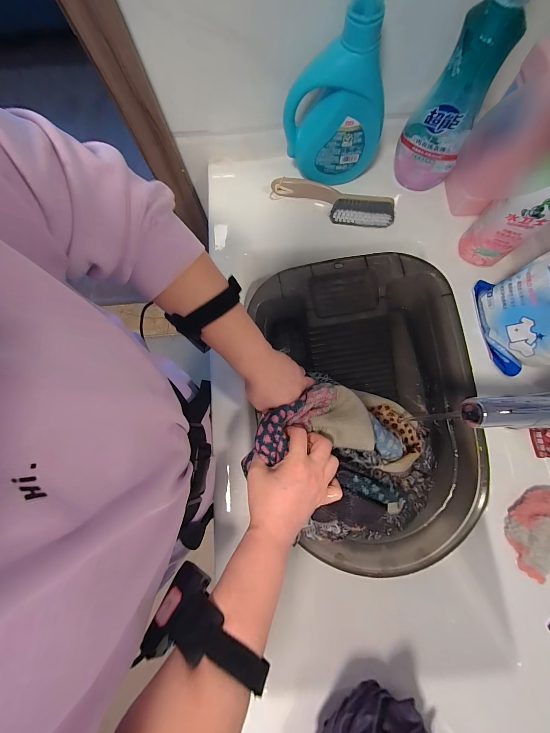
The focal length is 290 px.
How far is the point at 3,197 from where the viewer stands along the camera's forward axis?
164 mm

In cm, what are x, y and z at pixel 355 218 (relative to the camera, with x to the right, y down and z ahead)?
(14.1, -25.7, 47.0)

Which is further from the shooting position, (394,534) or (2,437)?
(394,534)

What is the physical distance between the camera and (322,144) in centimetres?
42.7

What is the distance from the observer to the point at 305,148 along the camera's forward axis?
43.9 centimetres

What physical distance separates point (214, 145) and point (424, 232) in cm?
40.7

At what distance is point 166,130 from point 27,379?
49.5cm

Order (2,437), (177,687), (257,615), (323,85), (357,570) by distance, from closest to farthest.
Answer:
(2,437), (177,687), (257,615), (323,85), (357,570)

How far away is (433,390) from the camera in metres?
0.462

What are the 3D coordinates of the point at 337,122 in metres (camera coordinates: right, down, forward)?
(0.093, -0.362, 0.396)

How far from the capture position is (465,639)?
1.296 ft

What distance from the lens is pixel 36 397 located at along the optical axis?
16.1cm

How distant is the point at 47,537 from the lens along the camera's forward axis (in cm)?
15.4

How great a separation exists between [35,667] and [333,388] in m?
0.329

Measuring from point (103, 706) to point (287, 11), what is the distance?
116.0 cm

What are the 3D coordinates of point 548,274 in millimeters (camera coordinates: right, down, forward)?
(361, -123, 355)

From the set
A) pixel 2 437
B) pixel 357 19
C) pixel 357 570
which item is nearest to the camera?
pixel 2 437

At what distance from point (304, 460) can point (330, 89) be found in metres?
0.484

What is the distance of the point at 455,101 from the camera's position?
0.383 m

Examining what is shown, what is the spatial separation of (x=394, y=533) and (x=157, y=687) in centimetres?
35.7

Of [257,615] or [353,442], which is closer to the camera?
[257,615]

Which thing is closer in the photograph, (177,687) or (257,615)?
(177,687)

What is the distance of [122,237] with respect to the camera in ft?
0.767
